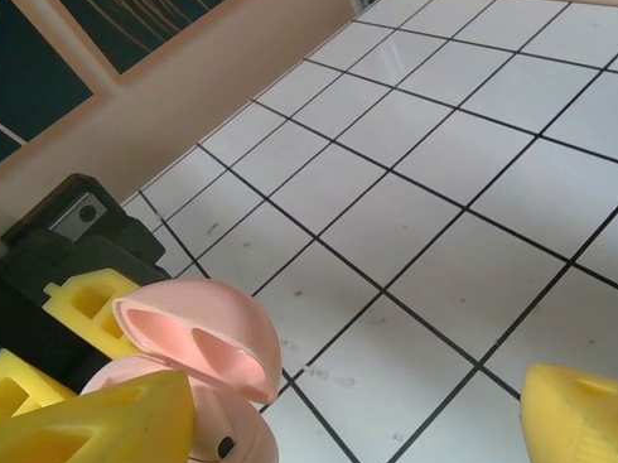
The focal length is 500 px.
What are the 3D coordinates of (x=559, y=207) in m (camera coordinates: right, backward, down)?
(0.195, -0.374, -0.019)

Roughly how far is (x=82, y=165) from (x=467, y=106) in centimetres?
52.0

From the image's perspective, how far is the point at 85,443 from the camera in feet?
0.233

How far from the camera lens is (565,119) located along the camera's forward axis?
42.8 cm

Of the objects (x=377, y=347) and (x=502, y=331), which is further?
(x=377, y=347)

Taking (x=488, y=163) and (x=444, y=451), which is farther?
(x=488, y=163)

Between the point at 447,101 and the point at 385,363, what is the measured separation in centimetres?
29.8

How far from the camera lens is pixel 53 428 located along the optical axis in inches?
2.91

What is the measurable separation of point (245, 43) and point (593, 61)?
1.607ft

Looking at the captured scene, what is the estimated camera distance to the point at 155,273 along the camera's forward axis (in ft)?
0.487

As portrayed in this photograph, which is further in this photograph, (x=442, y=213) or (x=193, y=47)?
(x=193, y=47)

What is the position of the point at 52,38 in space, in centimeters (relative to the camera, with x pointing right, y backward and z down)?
(-31.7, -62.6, -23.9)

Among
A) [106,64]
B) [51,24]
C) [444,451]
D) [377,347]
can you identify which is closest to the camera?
[444,451]

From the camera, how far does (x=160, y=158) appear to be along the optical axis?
0.754 meters

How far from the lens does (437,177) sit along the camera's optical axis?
455 mm

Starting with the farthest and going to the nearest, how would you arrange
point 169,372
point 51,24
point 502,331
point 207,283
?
1. point 51,24
2. point 502,331
3. point 207,283
4. point 169,372

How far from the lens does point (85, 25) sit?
2.092 feet

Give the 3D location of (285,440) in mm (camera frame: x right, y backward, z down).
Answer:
(-16, -357, 147)

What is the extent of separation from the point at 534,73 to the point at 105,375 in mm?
496

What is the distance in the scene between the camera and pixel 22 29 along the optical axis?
1.991 ft

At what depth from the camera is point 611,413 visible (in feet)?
0.220

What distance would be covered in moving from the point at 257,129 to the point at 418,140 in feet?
0.782

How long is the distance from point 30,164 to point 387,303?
20.93 inches
